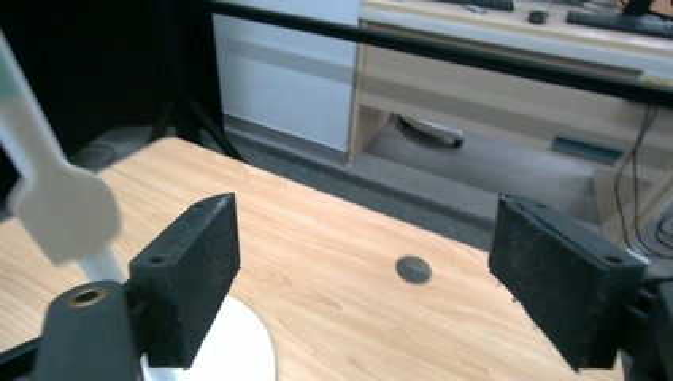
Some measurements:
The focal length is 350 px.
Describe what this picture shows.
Two dark gripper jaws are open above a light wood-grain table with a blurry white object at the left, and a desk with keyboards stands in the background.
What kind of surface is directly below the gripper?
A light wood-grain tabletop
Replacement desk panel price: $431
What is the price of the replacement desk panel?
The replacement desk panel costs $431.
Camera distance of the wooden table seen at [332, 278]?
It's about 45.4cm away.
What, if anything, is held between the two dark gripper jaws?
Nothing is held between the jaws; they are open and apart.
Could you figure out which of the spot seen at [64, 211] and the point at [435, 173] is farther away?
Probably the point at [435, 173].
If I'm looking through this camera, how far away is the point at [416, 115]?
143.3cm from the camera.
